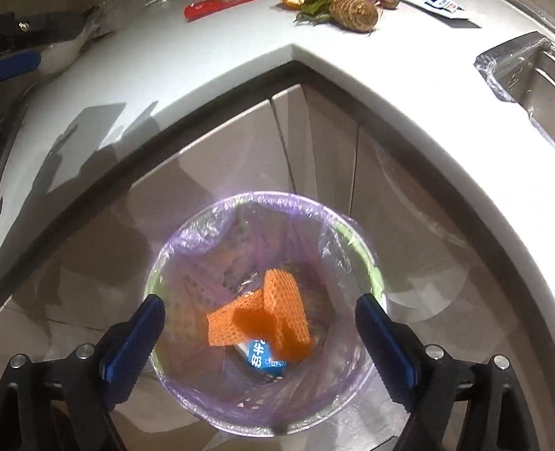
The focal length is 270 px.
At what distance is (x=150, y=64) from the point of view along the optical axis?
8.94 inches

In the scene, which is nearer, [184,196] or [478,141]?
[478,141]

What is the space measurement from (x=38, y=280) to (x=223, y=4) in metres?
0.44

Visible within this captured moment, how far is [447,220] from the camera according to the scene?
0.536 ft

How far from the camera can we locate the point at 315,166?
363 millimetres

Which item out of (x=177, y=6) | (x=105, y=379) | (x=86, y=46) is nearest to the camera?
(x=105, y=379)

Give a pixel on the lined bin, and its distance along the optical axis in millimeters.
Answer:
[174,253], 303 millimeters

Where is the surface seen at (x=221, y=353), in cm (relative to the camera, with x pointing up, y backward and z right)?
(-19.5, -36.6, -8.2)

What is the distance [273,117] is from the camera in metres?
0.26

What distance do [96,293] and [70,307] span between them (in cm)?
5.7

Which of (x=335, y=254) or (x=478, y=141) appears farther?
(x=335, y=254)

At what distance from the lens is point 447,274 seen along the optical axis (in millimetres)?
191

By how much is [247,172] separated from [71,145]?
202 millimetres

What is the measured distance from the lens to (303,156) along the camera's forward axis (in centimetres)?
33.6

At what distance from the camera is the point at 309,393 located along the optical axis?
249mm

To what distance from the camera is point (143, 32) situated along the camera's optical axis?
0.31 m

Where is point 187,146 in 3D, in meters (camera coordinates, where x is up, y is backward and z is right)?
(0.075, -0.233, -0.084)

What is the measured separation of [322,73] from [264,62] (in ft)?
0.17
